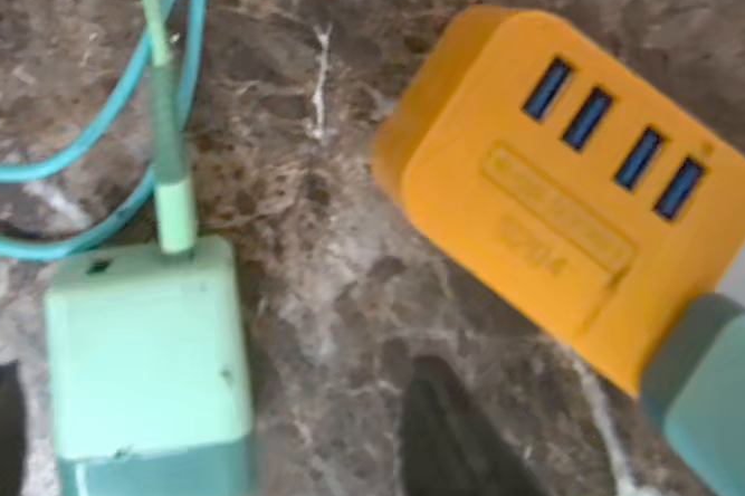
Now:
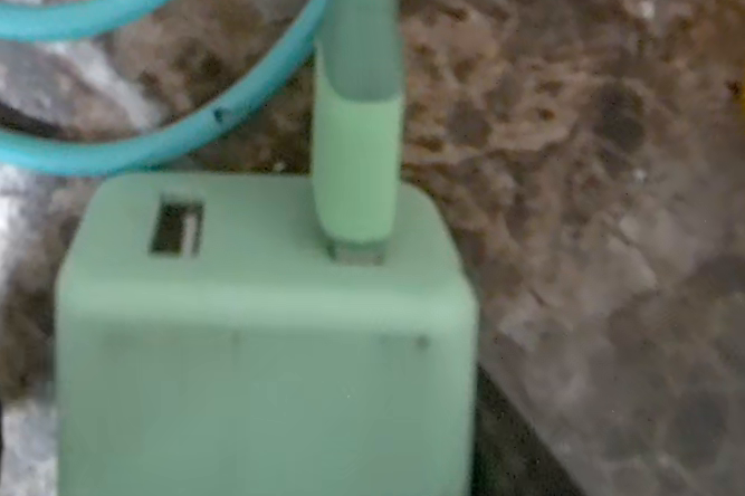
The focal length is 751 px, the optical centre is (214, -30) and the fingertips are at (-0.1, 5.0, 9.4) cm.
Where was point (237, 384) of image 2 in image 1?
[128, 328]
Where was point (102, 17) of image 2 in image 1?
[54, 167]
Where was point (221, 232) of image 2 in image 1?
[119, 265]
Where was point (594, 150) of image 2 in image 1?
[309, 208]
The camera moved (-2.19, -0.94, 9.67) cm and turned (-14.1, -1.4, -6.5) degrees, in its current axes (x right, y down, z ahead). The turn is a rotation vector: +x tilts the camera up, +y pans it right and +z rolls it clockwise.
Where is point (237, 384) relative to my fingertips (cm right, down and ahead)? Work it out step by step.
In image 1: (128, 328)
Lens distortion: small
With the camera's turn undone = (128, 328) rotated by (14.1, 1.4, 6.5) degrees = (126, 111)
Disparity in y = 111 - 384 = -273 px
Pixels from centre = 111 - (-30) = 141 px
Depth = (focal length * move down - pixels from centre * move ahead) / disparity = (751 * (-0.94) - 141 * 9.67) / (-273) = (-705.94 - 1363.47) / (-273) = -2069.41 / (-273) = 7.6 cm
Right of the camera: about 0.2 cm
Down from the camera: about 3.9 cm
From the fingertips = (right, down, depth) - fingertips = (0.2, 3.9, 7.6) - (-0.1, 5.0, 9.4) = (0.3, -1.1, -1.8) cm
Between the fingers? no
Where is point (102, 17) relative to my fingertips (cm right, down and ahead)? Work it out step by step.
In image 1: (54, 167)
Lens distortion: small, but non-square pixels can throw off triangulation
Estimated depth: about 8.4 cm
Right of the camera = (x - centre x) * depth / focal length = (102 - 214) * 8.4 / 751 = -1.3 cm
Down from the camera = (y - centre y) * depth / focal length = (17 - (-30)) * 8.4 / 751 = 0.5 cm
From the fingertips = (right, down, depth) - fingertips = (-1.3, 0.5, 8.4) - (-0.1, 5.0, 9.4) = (-1.2, -4.5, -1.0) cm
Between the fingers? no
